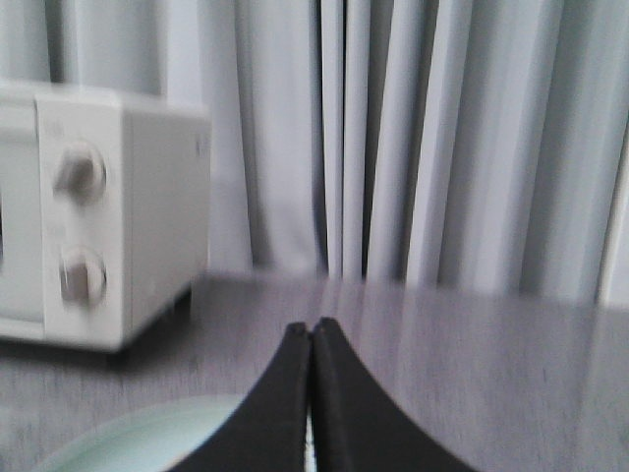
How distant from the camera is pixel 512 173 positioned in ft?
2.231

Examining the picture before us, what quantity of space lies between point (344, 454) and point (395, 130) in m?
0.660

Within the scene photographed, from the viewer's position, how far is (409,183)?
0.718 m

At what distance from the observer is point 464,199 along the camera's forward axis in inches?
27.78

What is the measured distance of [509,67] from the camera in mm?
665

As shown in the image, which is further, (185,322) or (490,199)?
(490,199)

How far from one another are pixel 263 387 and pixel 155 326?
17.40 inches

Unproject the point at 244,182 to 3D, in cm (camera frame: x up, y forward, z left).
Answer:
(6.4, 71.2, 11.0)

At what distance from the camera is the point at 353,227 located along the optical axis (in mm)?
707

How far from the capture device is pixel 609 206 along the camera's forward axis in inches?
26.53

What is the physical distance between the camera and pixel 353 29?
2.213ft

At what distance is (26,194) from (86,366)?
0.487 ft

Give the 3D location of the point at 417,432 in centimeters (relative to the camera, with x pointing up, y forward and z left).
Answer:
(-3.0, 6.9, -1.4)

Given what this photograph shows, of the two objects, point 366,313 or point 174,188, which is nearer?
point 174,188

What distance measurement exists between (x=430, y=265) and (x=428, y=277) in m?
0.018

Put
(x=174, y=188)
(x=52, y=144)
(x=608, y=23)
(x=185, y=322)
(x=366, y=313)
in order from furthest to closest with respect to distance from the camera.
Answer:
(x=608, y=23) → (x=366, y=313) → (x=185, y=322) → (x=174, y=188) → (x=52, y=144)

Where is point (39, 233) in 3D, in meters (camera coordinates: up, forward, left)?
(-0.006, 0.380, 0.218)

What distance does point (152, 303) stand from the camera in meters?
0.425

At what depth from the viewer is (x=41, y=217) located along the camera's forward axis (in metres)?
0.375

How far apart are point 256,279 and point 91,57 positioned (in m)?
0.392

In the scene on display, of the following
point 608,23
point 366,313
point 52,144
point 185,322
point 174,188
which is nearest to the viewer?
point 52,144

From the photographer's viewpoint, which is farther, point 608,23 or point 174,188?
point 608,23

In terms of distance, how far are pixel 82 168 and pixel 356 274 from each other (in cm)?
44.7
